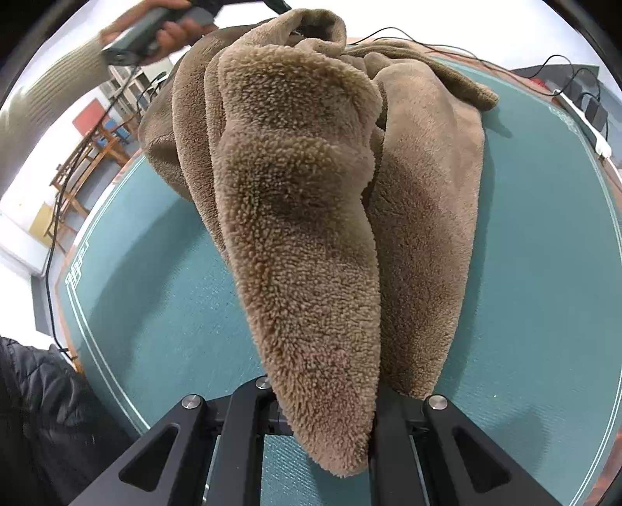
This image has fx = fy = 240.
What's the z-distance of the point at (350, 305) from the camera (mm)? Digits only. 60
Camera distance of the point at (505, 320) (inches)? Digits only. 4.1
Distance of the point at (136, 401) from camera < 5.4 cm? no
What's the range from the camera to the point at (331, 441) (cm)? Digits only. 5.8
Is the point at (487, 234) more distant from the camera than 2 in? yes
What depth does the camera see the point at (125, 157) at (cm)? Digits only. 186.3
